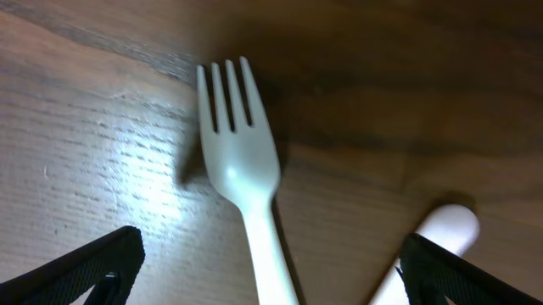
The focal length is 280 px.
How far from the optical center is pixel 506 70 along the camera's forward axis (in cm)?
9.9

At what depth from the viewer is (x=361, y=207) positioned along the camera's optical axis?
0.393ft

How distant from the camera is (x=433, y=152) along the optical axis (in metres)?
0.110

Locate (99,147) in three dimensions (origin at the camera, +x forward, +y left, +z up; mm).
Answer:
(109, 68, 1)

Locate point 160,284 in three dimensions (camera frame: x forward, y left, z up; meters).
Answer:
(0.135, 0.053, -0.066)

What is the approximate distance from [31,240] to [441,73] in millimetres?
187

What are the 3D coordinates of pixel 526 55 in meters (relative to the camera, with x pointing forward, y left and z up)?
(0.097, -0.092, 0.034)

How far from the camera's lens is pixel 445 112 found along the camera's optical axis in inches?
4.12

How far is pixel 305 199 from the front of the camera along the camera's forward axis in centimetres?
11.8

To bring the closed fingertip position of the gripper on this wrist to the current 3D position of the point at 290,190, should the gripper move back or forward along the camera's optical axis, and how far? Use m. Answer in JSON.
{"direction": "forward", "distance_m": 0.022}

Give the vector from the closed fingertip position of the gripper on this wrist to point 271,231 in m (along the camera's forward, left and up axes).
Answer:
(0.024, -0.001, 0.000)

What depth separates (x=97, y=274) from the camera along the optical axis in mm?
74

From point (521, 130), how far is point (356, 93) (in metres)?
0.068

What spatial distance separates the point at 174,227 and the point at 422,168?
11.0 cm

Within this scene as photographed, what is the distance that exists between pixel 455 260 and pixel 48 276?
0.101m

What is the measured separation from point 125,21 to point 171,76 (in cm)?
2.3

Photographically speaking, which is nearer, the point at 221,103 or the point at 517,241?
the point at 221,103

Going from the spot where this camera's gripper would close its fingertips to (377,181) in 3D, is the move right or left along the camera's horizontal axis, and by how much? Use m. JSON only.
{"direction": "right", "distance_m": 0.046}

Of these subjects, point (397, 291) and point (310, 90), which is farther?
point (397, 291)

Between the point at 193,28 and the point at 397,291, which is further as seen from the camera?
the point at 397,291

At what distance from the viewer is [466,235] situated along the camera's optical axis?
0.118m

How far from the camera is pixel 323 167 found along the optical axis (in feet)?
0.370

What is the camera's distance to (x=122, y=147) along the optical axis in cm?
10.9

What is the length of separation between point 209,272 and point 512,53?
15.3cm

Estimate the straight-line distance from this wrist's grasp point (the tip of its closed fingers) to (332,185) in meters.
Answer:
0.040
